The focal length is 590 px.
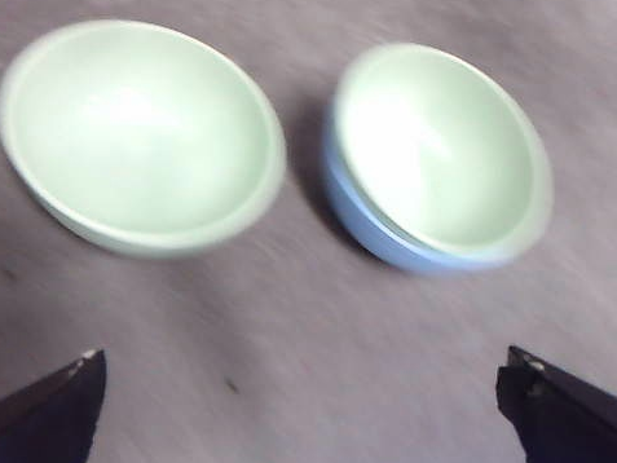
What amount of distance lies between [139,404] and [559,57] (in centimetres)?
50.2

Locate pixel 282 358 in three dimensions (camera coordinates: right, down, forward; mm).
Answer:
(-15, 72, 329)

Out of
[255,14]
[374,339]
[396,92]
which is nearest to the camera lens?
[374,339]

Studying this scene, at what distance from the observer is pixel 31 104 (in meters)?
0.305

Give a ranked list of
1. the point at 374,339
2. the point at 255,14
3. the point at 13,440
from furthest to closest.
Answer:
the point at 255,14 → the point at 374,339 → the point at 13,440

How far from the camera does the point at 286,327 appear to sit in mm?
340

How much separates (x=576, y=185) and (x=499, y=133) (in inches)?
5.06

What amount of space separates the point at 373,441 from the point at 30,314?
0.193 meters

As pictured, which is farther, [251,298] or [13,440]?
[251,298]

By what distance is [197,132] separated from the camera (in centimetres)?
36.4

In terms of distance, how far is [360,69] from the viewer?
372 millimetres

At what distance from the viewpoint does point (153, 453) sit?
0.283 meters

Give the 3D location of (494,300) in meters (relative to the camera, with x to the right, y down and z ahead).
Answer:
(0.128, 0.048, 0.403)

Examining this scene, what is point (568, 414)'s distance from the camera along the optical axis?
10.4 cm

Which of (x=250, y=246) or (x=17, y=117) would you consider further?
(x=250, y=246)

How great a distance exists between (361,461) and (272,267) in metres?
0.122

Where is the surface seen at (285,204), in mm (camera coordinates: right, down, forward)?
(-15, -17, 386)

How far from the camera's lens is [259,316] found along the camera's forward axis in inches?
13.33

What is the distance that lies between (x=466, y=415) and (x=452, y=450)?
0.081ft

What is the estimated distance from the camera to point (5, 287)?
299 millimetres

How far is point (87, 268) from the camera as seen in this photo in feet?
1.047

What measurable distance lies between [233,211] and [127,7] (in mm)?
208

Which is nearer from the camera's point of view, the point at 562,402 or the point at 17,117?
the point at 562,402
